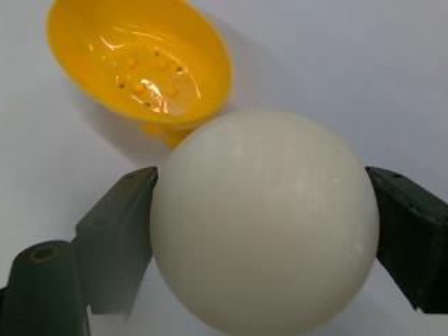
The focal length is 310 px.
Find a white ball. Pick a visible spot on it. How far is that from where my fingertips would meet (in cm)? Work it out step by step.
Where the fingertips would meet: at (257, 185), depth ≈ 11.2 cm
White ball: at (265, 210), depth ≈ 6.8 cm
Forward = object depth − fingertip depth = 6.8 − 11.2 = -4.4 cm
Right of the fingertips ≈ -0.2 cm
Down from the fingertips ≈ 0.3 cm
Straight-line distance = √(forward² + right² + down²) = √((-4.4)² + (-0.2)² + 0.3²) = 4.4 cm
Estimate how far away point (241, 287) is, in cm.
6.8
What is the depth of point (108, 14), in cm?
19.3
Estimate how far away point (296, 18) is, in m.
0.226
